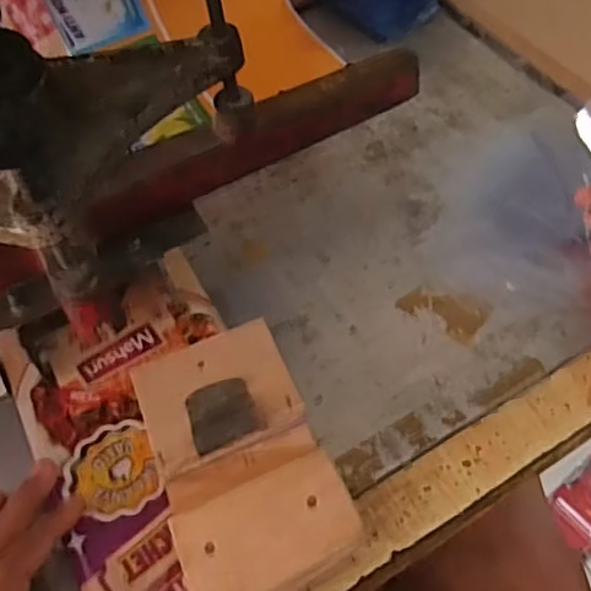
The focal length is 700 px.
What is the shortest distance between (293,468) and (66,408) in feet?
0.485

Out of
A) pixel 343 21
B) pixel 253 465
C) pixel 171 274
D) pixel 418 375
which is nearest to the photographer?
pixel 253 465

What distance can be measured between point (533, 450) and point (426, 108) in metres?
0.277

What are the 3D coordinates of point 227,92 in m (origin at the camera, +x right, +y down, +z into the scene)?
(-0.039, -0.116, 0.393)

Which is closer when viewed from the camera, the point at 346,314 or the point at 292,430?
the point at 292,430

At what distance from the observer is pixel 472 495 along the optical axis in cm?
36.2

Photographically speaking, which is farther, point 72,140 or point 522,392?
point 522,392

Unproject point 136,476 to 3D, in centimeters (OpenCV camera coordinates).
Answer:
(-8.3, 9.4, 38.1)

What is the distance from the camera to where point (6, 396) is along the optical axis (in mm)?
416

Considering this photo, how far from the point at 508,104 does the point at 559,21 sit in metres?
0.125

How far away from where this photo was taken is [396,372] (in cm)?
40.2

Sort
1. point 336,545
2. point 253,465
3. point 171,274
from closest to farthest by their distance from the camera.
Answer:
1. point 336,545
2. point 253,465
3. point 171,274

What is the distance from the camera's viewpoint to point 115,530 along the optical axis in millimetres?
364

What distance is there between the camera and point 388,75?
1.438 ft

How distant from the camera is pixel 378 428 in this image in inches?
15.04

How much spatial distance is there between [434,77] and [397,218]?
0.507 ft

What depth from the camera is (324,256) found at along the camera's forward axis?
0.454 m

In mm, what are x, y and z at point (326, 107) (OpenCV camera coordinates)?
(19, -116, 425)

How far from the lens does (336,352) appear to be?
413 mm

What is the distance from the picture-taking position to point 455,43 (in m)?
0.574

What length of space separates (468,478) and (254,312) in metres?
0.158

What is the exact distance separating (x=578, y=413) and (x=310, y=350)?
15.2 cm

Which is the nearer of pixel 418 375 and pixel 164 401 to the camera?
pixel 164 401
